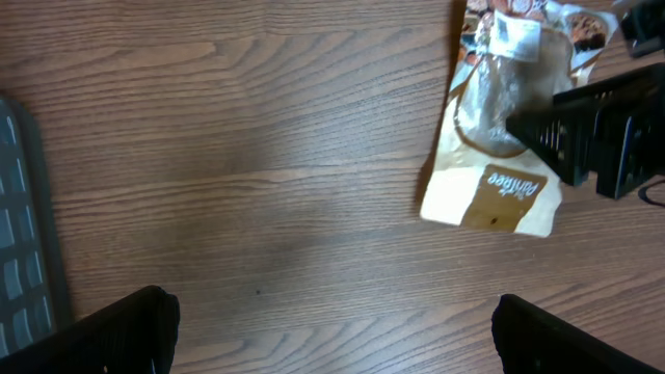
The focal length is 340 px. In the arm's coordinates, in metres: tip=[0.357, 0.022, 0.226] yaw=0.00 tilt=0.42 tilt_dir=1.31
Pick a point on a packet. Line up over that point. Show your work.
Packet: pixel (534, 41)
Spot straight below the gripper: (306, 210)
Offset right in the image ≈ 0.225 m
Offset up in the image ≈ 0.168 m
Image right, in the arm's axes = (cos(yaw), sin(yaw)) = (cos(0.00), sin(0.00)) = (1.000, 0.000)
Image up, in the arm's axes = (-sin(yaw), cos(yaw)) = (0.000, 1.000)
Move = offset right × image right + offset up × image up = 0.225 × (1.000, 0.000) + 0.168 × (0.000, 1.000) = (0.225, 0.168) m
Goal = tip + move = (0.357, 0.022) + (0.225, 0.168) = (0.582, 0.190) m
Length of the move = √(0.225² + 0.168²) = 0.281 m
Lined up before moving (within 0.02 m)? 0.281 ≥ 0.02, so no
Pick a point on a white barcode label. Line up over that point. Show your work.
White barcode label: pixel (515, 32)
Spot straight below the gripper: (306, 210)
Offset right in the image ≈ 0.205 m
Offset up in the image ≈ 0.175 m
Image right, in the arm's axes = (cos(yaw), sin(yaw)) = (cos(0.00), sin(0.00)) = (1.000, 0.000)
Image up, in the arm's axes = (-sin(yaw), cos(yaw)) = (0.000, 1.000)
Move = offset right × image right + offset up × image up = 0.205 × (1.000, 0.000) + 0.175 × (0.000, 1.000) = (0.205, 0.175) m
Goal = tip + move = (0.357, 0.022) + (0.205, 0.175) = (0.562, 0.197) m
Length of the move = √(0.205² + 0.175²) = 0.270 m
Lined up before moving (within 0.02 m)? 0.270 ≥ 0.02, so no
